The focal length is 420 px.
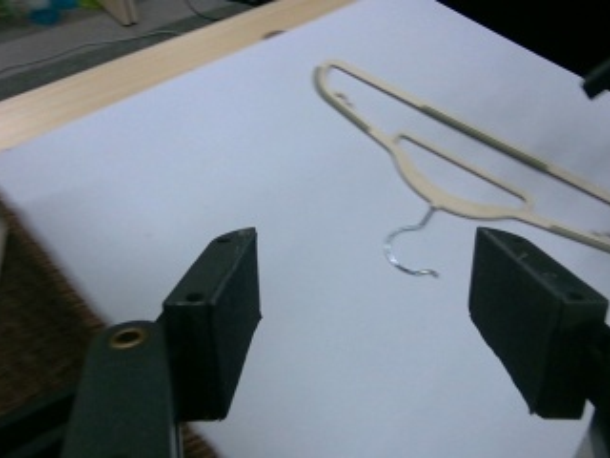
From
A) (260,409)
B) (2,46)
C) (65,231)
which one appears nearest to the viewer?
(260,409)

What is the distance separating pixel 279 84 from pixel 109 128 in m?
0.182

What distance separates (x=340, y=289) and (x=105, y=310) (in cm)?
17.1

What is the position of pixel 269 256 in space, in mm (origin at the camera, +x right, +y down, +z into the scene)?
(-28, 22, 338)

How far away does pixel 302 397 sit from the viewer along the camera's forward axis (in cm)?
27.6

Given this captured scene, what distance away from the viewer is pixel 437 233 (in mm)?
363

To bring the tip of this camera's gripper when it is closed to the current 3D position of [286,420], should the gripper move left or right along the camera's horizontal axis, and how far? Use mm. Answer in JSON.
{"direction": "left", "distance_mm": 29}

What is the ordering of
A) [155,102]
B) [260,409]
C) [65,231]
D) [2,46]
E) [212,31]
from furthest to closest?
[2,46]
[212,31]
[155,102]
[65,231]
[260,409]

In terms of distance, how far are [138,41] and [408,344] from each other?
1670mm

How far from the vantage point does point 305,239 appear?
1.150 feet

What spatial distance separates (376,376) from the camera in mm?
287

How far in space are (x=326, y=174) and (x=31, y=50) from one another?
159.4 centimetres

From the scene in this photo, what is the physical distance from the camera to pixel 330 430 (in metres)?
0.266

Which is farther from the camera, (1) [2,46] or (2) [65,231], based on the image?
(1) [2,46]

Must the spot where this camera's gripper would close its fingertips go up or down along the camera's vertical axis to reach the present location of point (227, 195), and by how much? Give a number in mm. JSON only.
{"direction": "up", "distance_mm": 37}

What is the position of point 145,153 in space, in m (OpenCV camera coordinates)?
(-0.147, -0.070, 0.394)

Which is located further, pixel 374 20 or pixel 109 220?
pixel 374 20

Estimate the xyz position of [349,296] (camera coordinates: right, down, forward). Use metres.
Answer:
(0.036, 0.053, 0.322)

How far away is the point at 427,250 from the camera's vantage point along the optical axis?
1.156ft

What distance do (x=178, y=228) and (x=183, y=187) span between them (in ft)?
0.143

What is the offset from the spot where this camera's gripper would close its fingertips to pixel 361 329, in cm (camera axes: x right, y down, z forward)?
(2.5, 6.7, 19.5)

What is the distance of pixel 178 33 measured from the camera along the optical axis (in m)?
1.642

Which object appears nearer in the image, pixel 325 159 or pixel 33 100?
pixel 325 159

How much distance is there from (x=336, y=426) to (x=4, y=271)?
259mm

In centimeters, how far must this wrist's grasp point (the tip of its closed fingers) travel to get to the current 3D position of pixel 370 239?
24.6

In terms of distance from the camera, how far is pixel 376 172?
401 mm

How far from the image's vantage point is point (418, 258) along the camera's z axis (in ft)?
1.137
